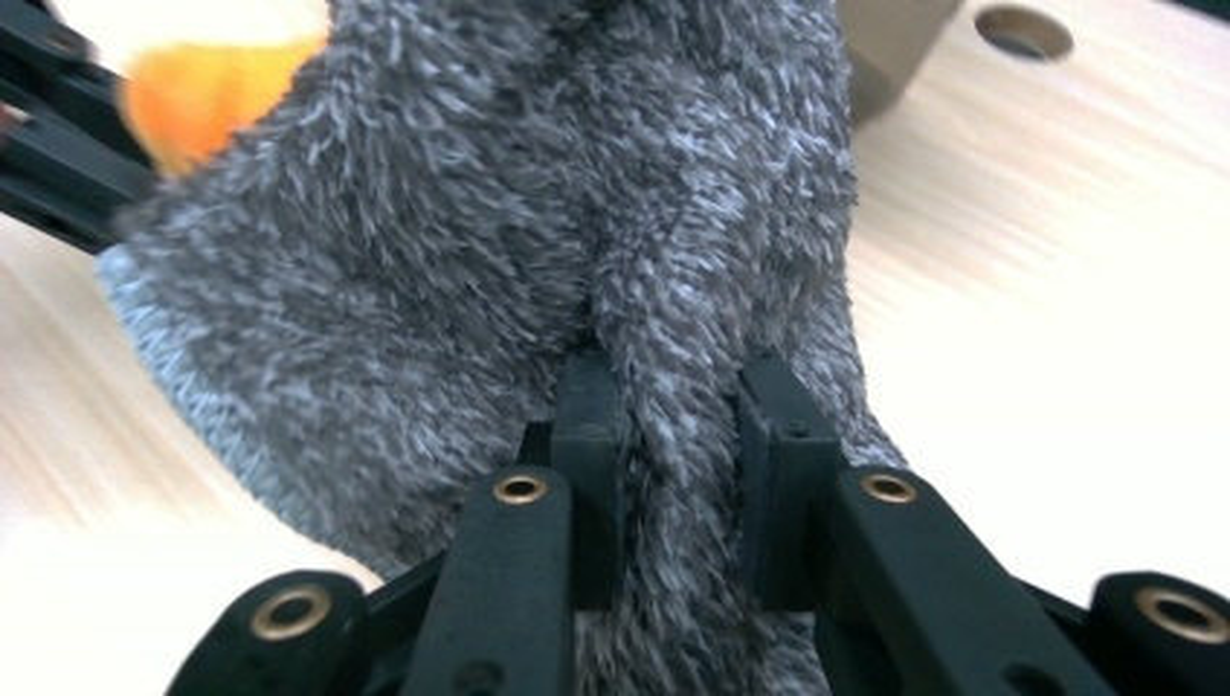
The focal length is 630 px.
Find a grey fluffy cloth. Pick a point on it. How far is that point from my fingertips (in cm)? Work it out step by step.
Where the fingertips would meet: pixel (663, 384), depth ≈ 11.2 cm
Grey fluffy cloth: pixel (535, 175), depth ≈ 9.2 cm
Forward = object depth - fingertip depth = 9.2 - 11.2 = -2.0 cm
Right of the fingertips ≈ -2.0 cm
Down from the fingertips ≈ -3.2 cm
Total distance = √(forward² + right² + down²) = √((-2.0)² + (-2.0)² + (-3.2)²) = 4.3 cm
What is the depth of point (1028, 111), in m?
0.293
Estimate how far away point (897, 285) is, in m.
0.237
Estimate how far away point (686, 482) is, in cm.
8.2
